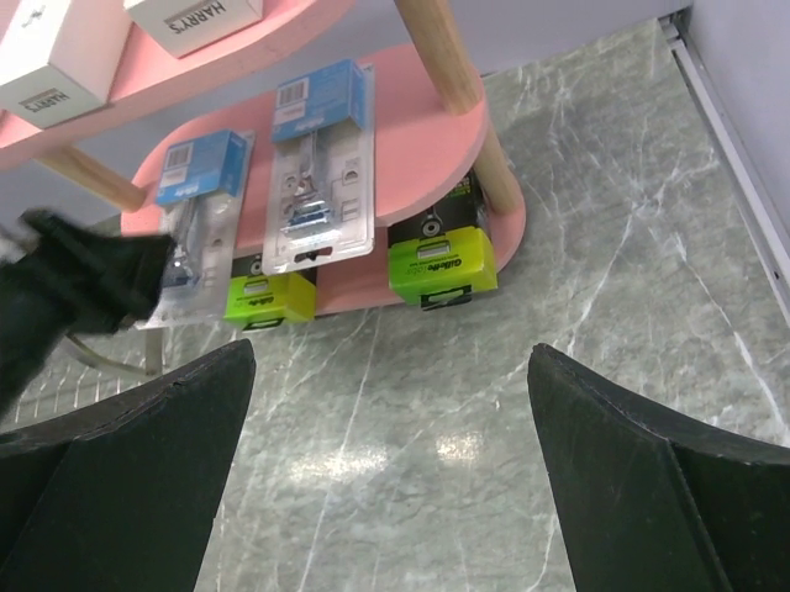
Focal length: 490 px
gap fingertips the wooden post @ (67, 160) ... 44.2 centimetres
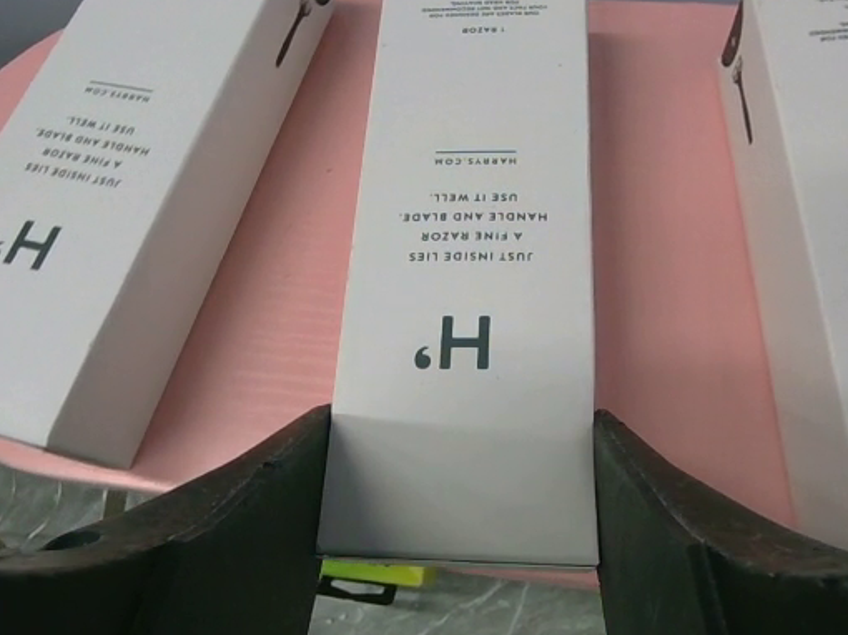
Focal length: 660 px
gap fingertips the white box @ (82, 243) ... 10.2 centimetres
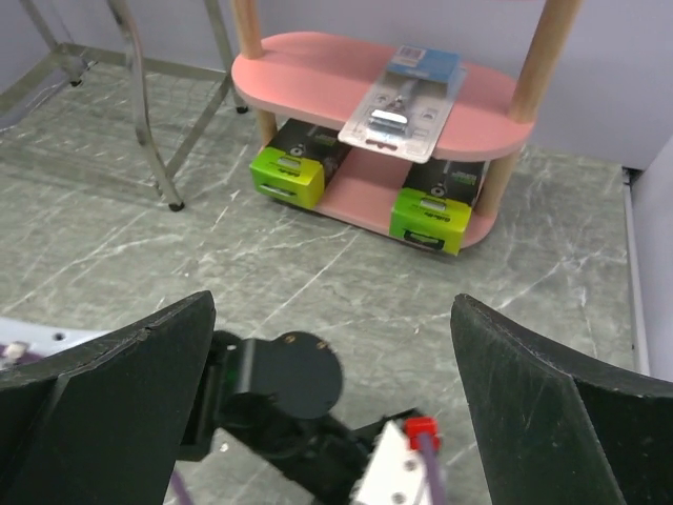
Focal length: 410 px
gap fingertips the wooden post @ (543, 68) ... 39.3 centimetres
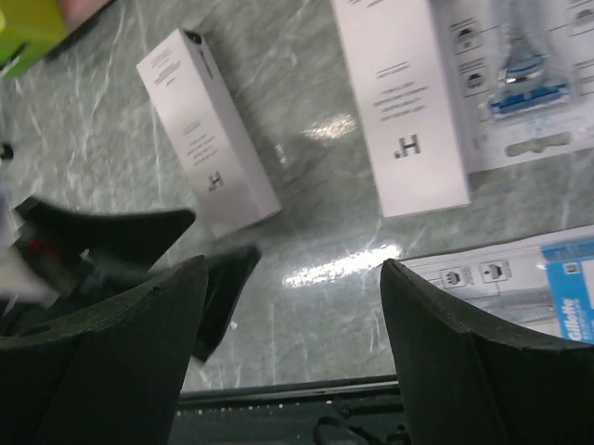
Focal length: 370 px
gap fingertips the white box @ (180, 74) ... 22.2 centimetres
